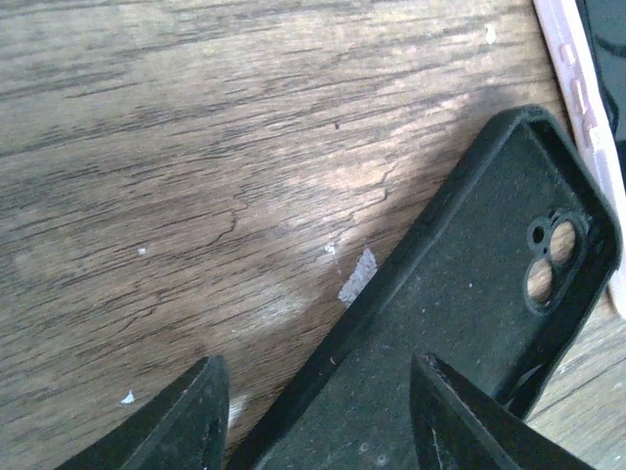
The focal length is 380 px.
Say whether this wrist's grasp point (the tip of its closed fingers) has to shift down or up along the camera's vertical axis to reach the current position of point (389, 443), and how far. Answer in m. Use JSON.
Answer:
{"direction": "down", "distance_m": 0.031}

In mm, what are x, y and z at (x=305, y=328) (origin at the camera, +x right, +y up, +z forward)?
(-3, -25, 107)

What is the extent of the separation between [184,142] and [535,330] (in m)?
0.134

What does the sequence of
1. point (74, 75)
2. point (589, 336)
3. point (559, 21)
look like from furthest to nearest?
point (589, 336) > point (559, 21) > point (74, 75)

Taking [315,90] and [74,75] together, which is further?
[315,90]

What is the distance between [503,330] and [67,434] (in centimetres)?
13.3

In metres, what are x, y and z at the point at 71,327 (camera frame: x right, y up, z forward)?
(-0.055, -0.020, 0.084)

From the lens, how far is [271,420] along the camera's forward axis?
0.103 m

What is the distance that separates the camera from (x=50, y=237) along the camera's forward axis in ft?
0.266

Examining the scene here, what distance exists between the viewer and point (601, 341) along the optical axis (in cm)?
16.0

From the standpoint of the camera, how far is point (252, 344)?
101 mm

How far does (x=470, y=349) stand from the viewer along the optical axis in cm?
13.1

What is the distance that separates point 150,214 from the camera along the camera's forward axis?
8.8 centimetres

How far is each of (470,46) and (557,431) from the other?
15.2cm

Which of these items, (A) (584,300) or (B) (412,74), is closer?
(B) (412,74)

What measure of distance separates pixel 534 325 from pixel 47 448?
0.497 feet

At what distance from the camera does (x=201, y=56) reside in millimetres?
89

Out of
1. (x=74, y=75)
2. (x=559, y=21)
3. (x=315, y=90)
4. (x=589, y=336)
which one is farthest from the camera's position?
(x=589, y=336)

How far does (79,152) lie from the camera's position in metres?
0.082

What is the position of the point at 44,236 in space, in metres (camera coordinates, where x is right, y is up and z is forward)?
(-0.058, 0.000, 0.081)

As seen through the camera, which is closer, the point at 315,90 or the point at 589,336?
the point at 315,90

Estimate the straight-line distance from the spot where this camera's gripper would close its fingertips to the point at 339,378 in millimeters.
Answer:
19

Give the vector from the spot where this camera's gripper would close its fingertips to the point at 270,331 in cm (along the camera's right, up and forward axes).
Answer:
(-1.3, 1.0, 0.8)

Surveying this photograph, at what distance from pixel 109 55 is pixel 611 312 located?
201mm

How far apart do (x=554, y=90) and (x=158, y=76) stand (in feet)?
0.426

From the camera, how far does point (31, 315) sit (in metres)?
0.081

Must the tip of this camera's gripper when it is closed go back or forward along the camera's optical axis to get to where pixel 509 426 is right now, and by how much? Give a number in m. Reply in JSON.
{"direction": "back", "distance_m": 0.036}
